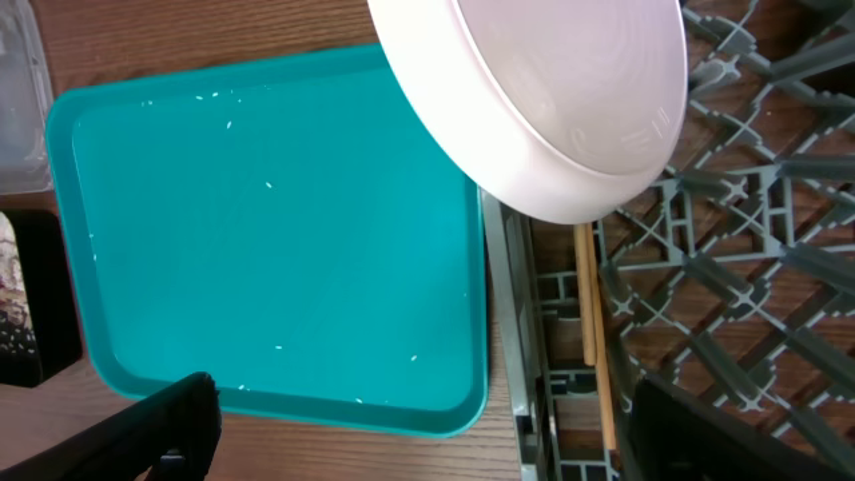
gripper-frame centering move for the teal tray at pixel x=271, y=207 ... Left by 5 inches, down by 2 inches.
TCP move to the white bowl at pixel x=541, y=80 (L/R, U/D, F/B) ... Right by 2 inches, up by 2 inches, forward by 3 inches.
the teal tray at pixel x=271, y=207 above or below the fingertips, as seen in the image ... Above.
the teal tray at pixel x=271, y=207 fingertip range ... 12 inches.
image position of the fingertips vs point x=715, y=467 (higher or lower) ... Higher.
